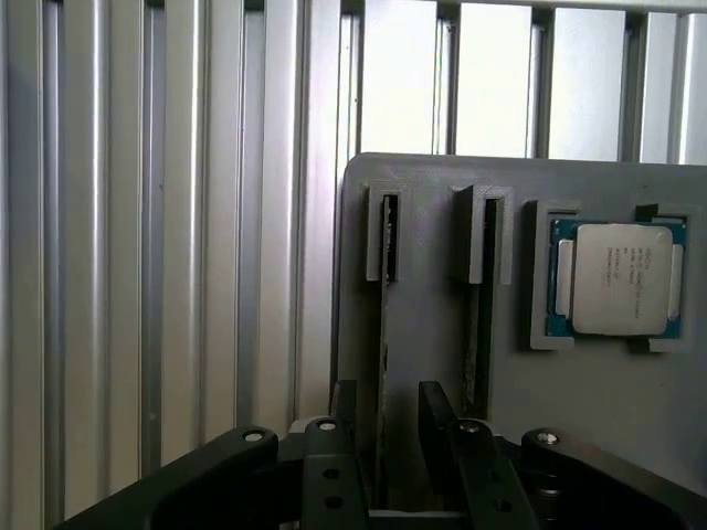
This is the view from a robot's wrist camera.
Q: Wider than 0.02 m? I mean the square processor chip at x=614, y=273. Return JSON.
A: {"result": true}
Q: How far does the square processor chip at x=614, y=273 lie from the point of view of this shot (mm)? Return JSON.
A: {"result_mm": 163}
